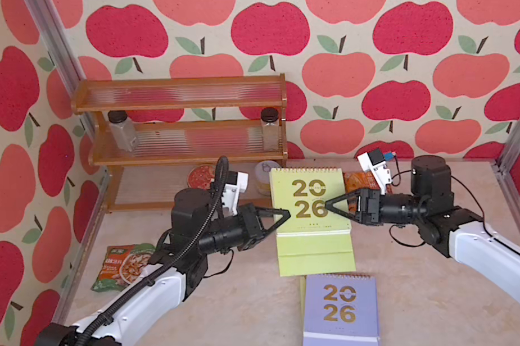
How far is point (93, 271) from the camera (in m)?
1.001
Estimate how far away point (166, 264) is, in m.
0.632
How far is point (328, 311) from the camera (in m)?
0.854
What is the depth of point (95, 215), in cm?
116.7
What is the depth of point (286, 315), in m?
0.928
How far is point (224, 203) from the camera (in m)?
0.763
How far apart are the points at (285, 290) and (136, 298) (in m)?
0.475
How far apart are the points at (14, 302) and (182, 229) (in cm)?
45.1
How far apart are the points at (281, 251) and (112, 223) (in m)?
0.560
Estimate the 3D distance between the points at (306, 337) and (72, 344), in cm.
47.5
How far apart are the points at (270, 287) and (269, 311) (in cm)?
5.8
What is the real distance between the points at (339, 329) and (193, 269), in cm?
34.8
